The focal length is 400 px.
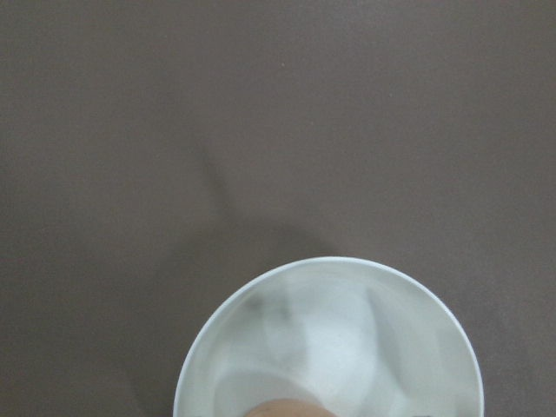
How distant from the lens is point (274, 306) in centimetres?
19.0

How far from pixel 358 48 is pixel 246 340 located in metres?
0.15

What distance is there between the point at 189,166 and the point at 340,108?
79 mm

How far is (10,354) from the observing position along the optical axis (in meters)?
0.19

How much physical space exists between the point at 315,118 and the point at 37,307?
0.16 meters

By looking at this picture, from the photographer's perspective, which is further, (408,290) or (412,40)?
(412,40)

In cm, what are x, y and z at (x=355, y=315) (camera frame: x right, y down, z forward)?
(3.7, 5.0, 19.2)

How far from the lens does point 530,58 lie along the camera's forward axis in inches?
8.08

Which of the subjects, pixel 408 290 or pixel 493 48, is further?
pixel 493 48

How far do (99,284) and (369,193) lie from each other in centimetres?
13.7

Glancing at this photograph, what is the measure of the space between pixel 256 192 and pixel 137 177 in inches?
2.22

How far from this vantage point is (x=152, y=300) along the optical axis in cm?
19.2

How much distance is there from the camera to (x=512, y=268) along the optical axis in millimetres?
205

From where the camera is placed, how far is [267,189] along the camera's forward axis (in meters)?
0.20

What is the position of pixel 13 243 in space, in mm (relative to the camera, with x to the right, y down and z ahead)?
(-123, 15, 187)

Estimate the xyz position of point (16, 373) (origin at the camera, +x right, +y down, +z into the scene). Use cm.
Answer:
(-12.2, 7.6, 18.8)

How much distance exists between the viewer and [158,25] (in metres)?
0.19

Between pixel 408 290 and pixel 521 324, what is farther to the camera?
pixel 521 324

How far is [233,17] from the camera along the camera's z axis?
19.3 centimetres

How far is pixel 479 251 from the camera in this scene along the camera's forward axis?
0.20 m

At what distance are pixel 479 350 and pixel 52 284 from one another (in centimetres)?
21.1
